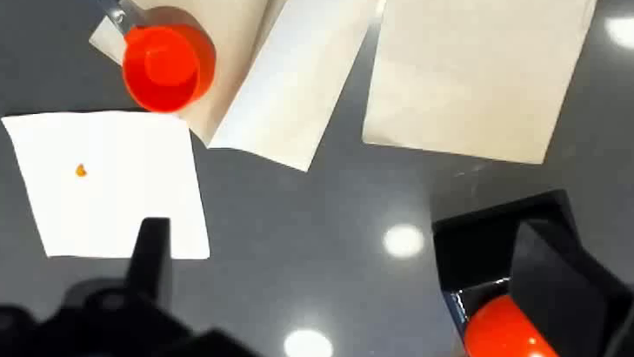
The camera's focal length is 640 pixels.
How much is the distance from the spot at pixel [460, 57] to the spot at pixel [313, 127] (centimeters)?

11.7 centimeters.

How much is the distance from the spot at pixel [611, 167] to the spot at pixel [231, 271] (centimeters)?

31.5 centimeters.

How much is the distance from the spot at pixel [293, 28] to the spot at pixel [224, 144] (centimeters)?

10.7 centimeters.

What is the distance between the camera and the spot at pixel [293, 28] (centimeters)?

45.9 centimeters.

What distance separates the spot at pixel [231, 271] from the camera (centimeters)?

58.0 centimeters.

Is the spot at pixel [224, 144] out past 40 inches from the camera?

No.

